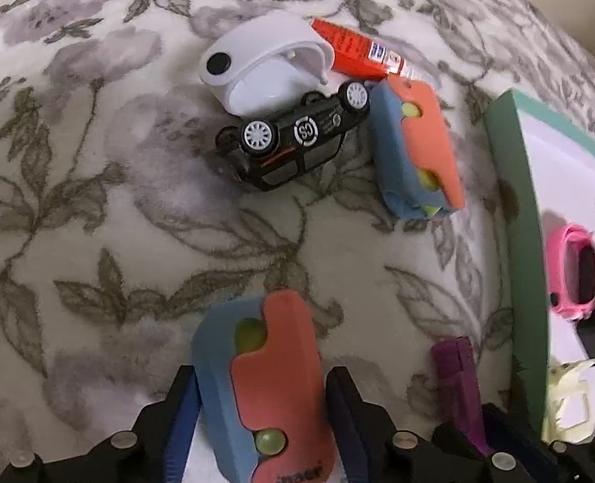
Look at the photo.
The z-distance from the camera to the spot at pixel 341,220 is 14.7 centimeters.
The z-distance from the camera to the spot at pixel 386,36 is 18.9 centimeters.
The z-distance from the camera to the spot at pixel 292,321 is 10.7 centimeters.
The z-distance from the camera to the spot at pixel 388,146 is 14.6 centimeters.
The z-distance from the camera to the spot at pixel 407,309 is 14.4 centimeters.
